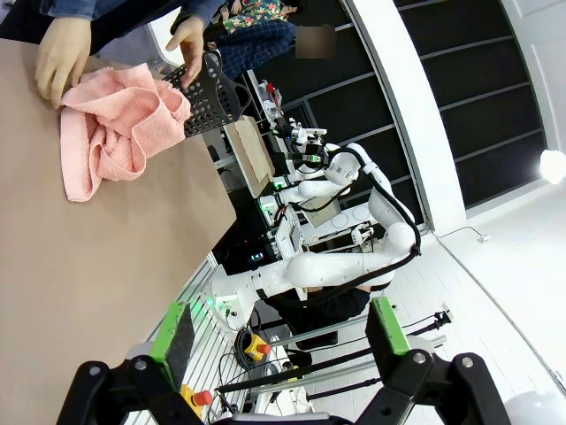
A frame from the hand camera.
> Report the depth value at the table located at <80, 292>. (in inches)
15.9 inches
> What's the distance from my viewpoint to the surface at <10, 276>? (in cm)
29.1 centimetres
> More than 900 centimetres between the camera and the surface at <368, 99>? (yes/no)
no
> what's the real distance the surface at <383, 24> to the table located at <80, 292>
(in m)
4.843 metres
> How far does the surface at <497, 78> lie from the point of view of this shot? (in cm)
383.7 centimetres
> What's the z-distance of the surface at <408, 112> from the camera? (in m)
4.245 metres
